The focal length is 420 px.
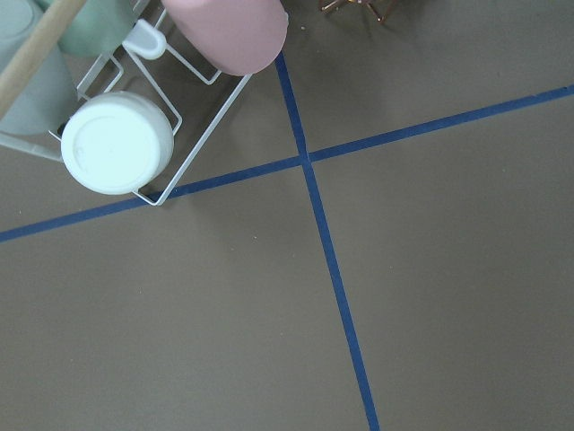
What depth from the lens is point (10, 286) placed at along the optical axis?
0.415 m

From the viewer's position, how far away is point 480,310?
1.358 ft

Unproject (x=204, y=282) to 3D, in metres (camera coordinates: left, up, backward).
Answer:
(0.082, -0.065, -0.415)

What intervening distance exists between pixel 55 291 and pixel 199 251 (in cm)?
15.0

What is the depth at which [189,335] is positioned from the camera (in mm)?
415

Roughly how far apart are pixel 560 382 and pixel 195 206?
404mm

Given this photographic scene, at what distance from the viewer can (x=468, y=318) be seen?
0.414m

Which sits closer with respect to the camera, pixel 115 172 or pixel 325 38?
pixel 115 172

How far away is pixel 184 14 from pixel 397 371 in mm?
366

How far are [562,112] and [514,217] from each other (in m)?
0.116

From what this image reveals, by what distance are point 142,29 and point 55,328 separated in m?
0.308

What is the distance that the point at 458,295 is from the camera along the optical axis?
1.359ft

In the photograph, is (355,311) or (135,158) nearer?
(135,158)

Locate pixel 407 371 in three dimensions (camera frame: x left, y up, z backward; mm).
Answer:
(-120, -153, -414)

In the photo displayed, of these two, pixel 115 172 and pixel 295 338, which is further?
pixel 295 338

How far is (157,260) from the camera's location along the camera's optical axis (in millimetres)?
415

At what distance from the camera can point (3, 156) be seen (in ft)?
1.363

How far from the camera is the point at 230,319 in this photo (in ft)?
1.361

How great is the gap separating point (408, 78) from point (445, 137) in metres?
0.069

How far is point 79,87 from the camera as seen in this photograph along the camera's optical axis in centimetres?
41.4

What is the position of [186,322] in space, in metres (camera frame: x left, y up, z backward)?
(0.101, -0.105, -0.415)
